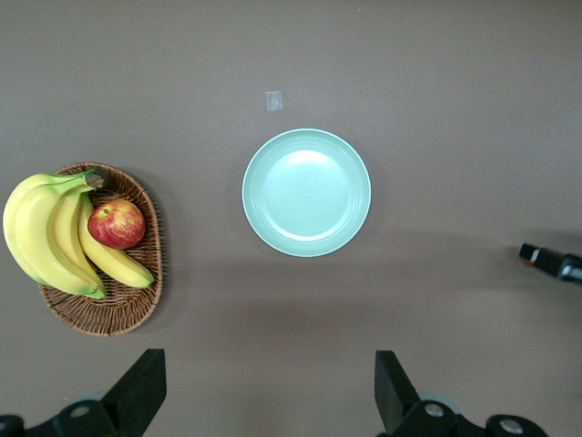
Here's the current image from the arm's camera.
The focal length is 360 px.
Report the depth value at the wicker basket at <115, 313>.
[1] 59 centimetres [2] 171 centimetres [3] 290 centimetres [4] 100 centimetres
[1]

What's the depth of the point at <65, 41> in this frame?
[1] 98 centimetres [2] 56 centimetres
[2]

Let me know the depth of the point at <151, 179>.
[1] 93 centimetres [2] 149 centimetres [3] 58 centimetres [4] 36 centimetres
[3]

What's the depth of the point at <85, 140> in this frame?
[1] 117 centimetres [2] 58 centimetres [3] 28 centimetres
[2]

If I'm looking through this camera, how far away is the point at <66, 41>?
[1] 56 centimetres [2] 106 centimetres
[1]

